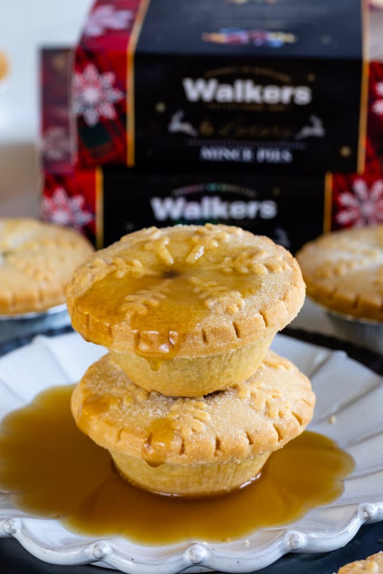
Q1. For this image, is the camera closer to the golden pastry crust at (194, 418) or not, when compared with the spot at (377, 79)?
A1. Yes.

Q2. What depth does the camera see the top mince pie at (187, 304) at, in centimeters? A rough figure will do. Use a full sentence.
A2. The top mince pie at (187, 304) appears at a camera distance of 32 centimeters.

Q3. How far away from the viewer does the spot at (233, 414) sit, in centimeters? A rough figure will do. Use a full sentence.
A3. Looking through the camera, the spot at (233, 414) is about 33 centimeters away.

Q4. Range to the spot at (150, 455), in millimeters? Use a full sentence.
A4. The distance from the camera to the spot at (150, 455) is 324 millimeters.

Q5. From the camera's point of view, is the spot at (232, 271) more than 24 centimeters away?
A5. Yes.

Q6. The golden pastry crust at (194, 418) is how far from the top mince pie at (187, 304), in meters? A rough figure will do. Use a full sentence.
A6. A string stretched from the top mince pie at (187, 304) to the golden pastry crust at (194, 418) would measure 0.03 meters.

